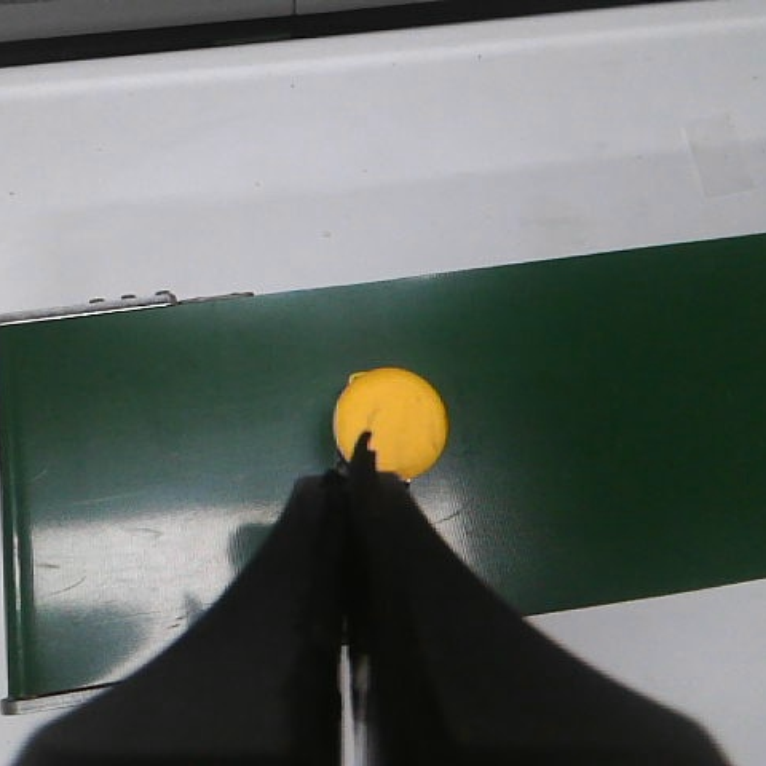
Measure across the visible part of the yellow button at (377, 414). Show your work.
Physical size ≈ 4.3 cm
Edge pixels: (337, 401), (446, 438)
Apparent size = √((446 − 337)² + (438 − 401)²) = 115 px
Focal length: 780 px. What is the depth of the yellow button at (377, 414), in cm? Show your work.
Distance from the camera = focal length × physical size / apparent size = 780 × 4.3 / 115 = 29.2 cm
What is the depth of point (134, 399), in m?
0.328
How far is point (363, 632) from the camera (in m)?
0.098
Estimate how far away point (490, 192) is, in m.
0.432
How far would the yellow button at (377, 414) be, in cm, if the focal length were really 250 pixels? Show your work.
Distance from the camera = focal length × physical size / apparent size = 250 × 4.3 / 115 = 9.3 cm
